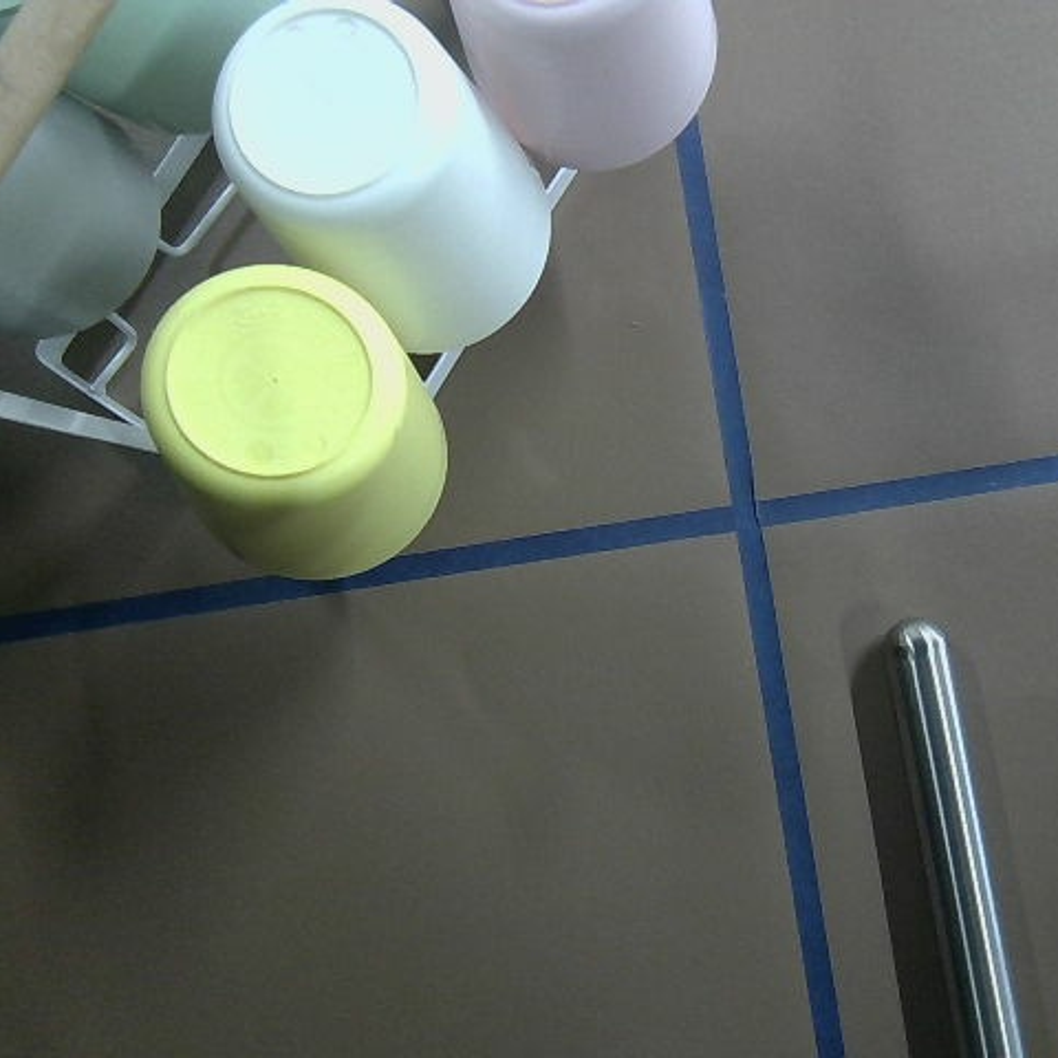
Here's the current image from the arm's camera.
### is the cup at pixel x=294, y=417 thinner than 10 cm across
yes

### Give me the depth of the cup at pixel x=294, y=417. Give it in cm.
From the viewpoint of this photo, the cup at pixel x=294, y=417 is 22.8 cm away.

